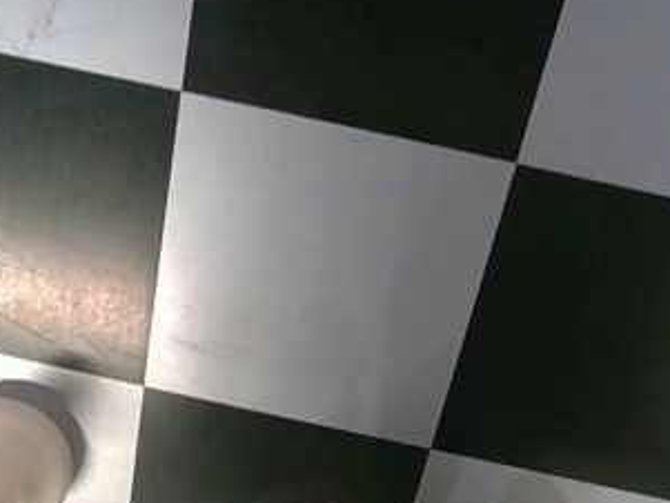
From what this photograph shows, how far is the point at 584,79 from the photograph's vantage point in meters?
0.079

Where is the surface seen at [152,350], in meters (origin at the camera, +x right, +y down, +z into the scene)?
(-0.019, 0.010, 0.091)

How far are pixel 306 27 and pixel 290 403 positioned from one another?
38mm

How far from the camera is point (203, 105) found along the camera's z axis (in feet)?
0.270

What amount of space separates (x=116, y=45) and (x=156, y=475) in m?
0.046

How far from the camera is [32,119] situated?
84 millimetres

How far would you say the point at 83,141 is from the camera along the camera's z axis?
84mm

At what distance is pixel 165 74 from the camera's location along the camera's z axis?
0.269 feet

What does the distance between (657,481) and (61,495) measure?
65 mm

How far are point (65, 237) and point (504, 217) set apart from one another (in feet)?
0.142

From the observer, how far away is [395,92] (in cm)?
8.1

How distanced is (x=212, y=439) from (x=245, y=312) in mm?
16

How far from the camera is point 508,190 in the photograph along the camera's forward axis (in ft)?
0.271

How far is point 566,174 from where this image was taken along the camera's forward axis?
0.082 metres

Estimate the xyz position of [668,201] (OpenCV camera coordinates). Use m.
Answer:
(0.031, -0.004, 0.082)

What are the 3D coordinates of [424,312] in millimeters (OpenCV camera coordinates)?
(9, 6, 87)

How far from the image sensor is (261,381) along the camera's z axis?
0.299 feet

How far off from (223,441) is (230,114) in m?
0.035
